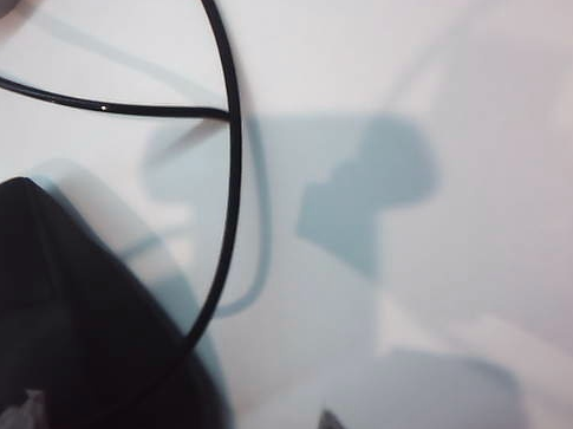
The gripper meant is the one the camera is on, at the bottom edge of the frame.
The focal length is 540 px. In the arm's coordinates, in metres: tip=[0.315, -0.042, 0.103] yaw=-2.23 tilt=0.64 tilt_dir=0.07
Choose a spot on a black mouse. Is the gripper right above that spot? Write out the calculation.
Black mouse: pixel (51, 353)
Where the gripper would land: (306, 314)
Gap right in the picture ≈ -0.060 m
Gap up in the picture ≈ -0.011 m
Picture right, in the arm's axes = (cos(yaw), sin(yaw)) = (cos(-2.23), sin(-2.23)) = (-0.612, -0.790)
Picture up, in the arm's axes = (-sin(yaw), cos(yaw)) = (0.790, -0.612)
Move = gap right × picture right + gap up × picture up = -0.060 × (-0.612, -0.790) + (-0.011) × (0.790, -0.612) = (0.028, 0.054) m
Target = tip + move = (0.315, -0.042) + (0.028, 0.054) = (0.343, 0.012) m
Length of the move = √(0.028² + 0.054²) = 0.061 m
Lined up (within 0.02 m)? 0.061 ≥ 0.02, so no
